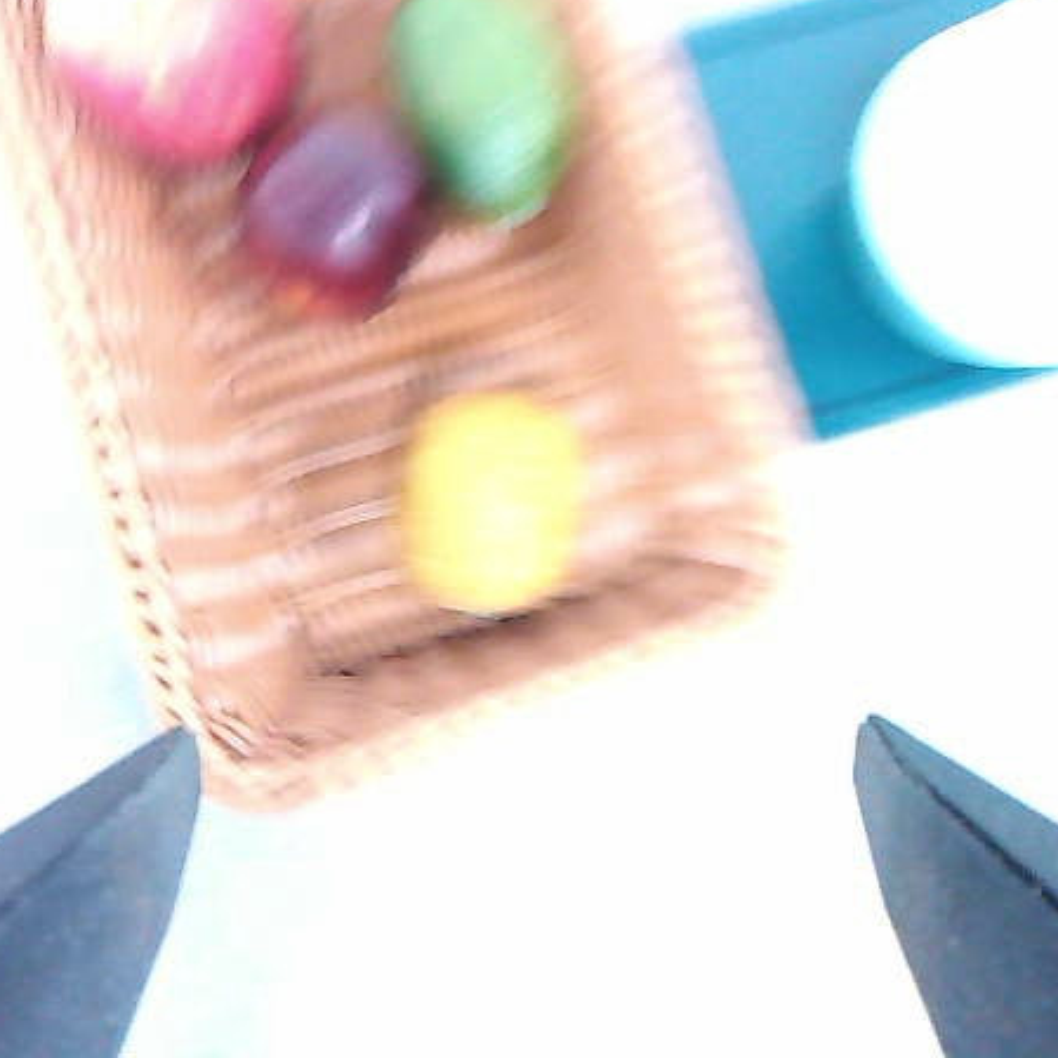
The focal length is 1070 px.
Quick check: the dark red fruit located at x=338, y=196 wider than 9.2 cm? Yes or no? no
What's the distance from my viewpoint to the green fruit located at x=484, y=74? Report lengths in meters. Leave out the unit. 0.348
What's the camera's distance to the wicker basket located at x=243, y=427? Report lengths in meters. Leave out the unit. 0.377
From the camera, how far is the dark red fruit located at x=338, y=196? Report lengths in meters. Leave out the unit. 0.332
